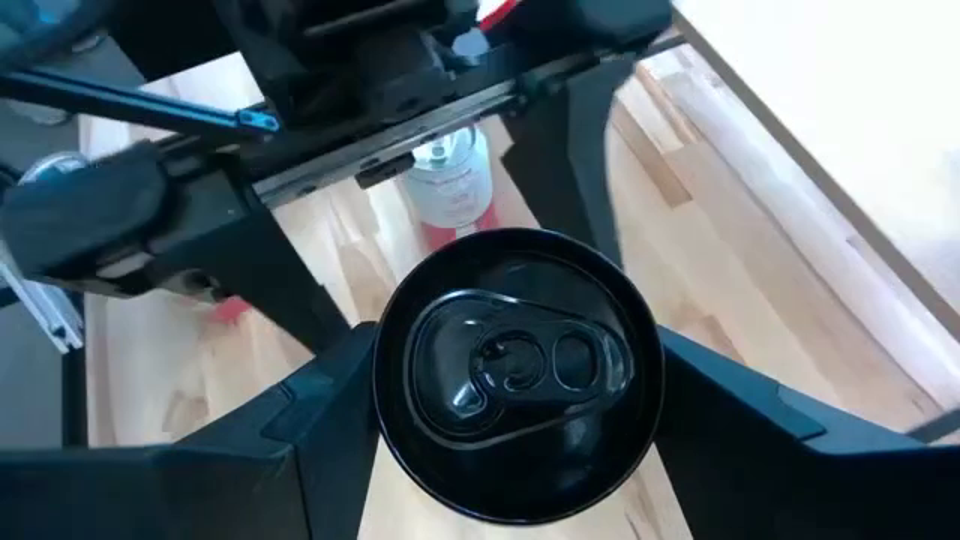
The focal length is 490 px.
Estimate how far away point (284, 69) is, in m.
0.125
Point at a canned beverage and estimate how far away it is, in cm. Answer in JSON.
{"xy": [447, 180], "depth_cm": 32.5}
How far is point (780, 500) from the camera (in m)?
0.063
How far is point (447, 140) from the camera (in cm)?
32.4
